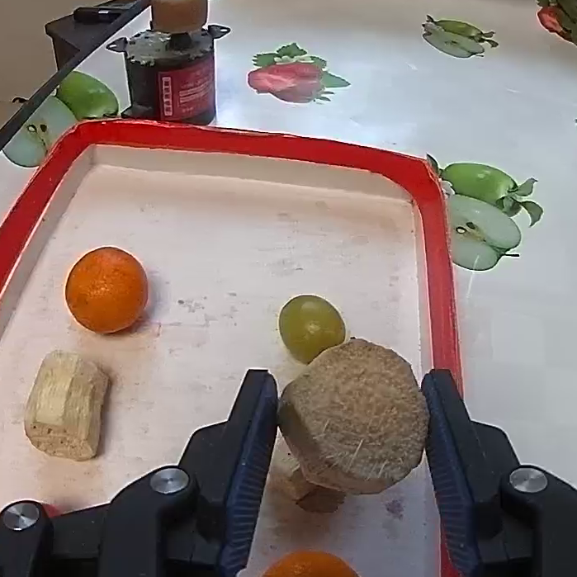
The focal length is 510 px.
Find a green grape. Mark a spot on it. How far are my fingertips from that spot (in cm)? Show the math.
Where the fingertips would meet: pixel (345, 386), depth: about 13.1 cm
Green grape: pixel (310, 324), depth: about 19.9 cm
Forward = object depth - fingertip depth = 19.9 - 13.1 = 6.8 cm
Right of the fingertips: about -1.4 cm
Down from the fingertips: about -0.7 cm
Distance = sqrt(forward^2 + right^2 + down^2) = sqrt(6.8^2 + (-1.4)^2 + (-0.7)^2) = 7.0 cm
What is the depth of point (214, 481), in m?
0.080
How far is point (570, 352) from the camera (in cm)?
23.4
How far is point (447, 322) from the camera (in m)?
0.205
